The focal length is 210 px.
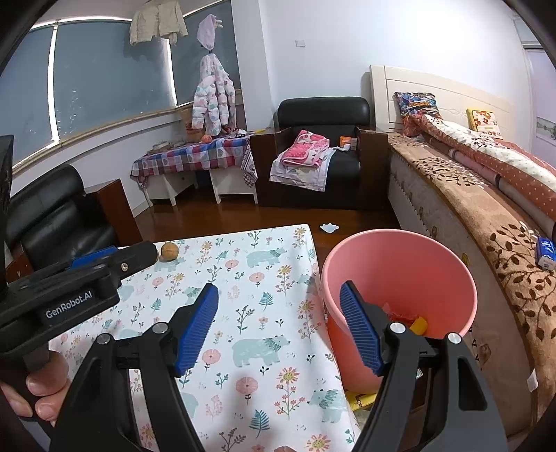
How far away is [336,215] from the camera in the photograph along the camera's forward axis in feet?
4.64

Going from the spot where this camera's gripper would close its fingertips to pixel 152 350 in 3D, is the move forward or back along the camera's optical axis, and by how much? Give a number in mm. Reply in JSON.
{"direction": "back", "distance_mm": 70}

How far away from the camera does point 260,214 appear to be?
1.56 m

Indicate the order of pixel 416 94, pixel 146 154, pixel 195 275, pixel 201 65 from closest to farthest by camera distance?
pixel 195 275 < pixel 416 94 < pixel 201 65 < pixel 146 154

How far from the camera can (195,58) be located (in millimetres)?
1743

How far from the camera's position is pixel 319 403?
153mm

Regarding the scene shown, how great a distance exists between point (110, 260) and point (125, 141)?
2.22 metres

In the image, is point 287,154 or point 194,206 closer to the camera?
point 287,154

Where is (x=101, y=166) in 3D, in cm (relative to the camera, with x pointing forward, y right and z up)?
(136.1, -158.9, 56.1)

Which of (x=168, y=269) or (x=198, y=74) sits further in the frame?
(x=198, y=74)

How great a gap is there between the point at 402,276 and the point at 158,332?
0.38m

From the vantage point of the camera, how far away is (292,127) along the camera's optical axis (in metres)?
1.68

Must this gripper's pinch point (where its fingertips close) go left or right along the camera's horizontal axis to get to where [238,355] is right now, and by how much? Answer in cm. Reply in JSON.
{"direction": "left", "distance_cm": 4.8}

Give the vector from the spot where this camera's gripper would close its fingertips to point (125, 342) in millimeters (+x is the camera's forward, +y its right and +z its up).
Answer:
(-65, -66, -12)

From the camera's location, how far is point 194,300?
0.967 feet

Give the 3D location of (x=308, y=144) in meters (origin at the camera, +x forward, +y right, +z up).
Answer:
(1.412, 0.204, 0.598)

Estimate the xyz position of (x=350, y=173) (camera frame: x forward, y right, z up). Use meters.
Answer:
(1.284, 0.453, 0.356)

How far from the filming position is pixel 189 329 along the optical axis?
77 millimetres

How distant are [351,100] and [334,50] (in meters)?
0.56

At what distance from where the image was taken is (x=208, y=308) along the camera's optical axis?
10.2 centimetres

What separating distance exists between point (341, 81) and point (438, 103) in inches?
36.38

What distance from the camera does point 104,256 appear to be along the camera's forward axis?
0.312 ft

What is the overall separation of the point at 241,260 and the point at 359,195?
3.911 feet

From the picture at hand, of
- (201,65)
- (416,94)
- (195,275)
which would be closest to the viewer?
(195,275)

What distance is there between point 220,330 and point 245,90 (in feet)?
6.88

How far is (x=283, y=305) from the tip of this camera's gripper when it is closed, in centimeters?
15.9

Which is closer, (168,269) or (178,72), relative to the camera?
(168,269)
